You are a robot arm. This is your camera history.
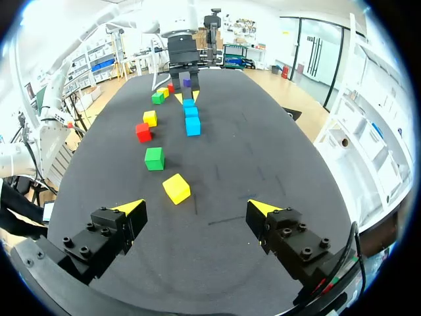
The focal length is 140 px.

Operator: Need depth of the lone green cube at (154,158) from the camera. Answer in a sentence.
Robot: It's 23.0 cm away.
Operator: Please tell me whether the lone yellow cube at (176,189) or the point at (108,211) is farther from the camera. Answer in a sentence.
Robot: The lone yellow cube at (176,189) lies farther out.
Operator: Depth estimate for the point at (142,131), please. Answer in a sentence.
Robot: That's 28.1 cm.
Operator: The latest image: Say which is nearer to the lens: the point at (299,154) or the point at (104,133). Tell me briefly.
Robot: Should be the point at (299,154).
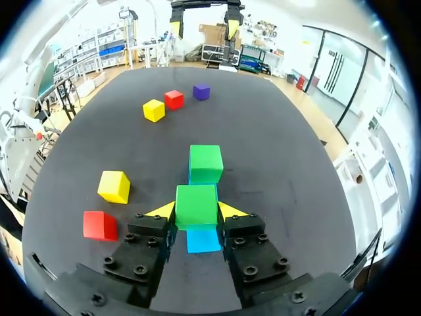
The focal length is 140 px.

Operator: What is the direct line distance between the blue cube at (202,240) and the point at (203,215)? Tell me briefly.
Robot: Looks like 4.1 cm.
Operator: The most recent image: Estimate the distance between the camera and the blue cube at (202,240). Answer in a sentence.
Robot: It's 10.5 cm away.
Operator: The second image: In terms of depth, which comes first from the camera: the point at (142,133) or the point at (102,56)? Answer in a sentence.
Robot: The point at (142,133) is nearer.
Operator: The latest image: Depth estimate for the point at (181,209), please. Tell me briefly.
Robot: Approximately 8.7 cm.
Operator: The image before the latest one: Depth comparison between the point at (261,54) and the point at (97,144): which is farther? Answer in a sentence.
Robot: My answer is the point at (261,54).
